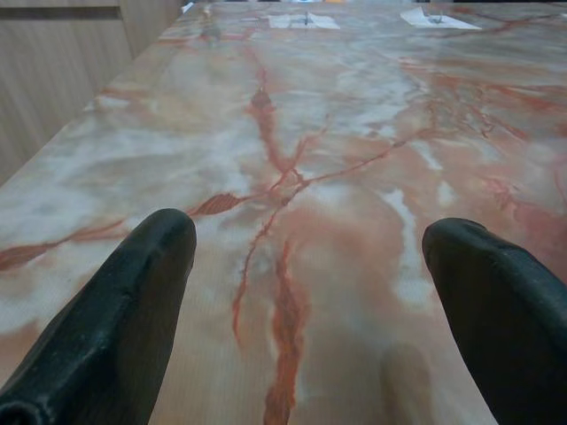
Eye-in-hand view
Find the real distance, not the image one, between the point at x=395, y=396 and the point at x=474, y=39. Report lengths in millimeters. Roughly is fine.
519
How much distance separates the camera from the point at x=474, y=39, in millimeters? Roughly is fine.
481
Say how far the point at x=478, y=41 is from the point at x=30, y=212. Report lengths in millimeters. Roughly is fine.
529
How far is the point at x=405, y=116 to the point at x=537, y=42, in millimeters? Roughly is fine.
342
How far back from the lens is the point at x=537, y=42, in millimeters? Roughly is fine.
466
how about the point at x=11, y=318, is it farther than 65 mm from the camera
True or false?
True.
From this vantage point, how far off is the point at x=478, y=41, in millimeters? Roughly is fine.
472
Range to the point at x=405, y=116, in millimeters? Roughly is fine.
268
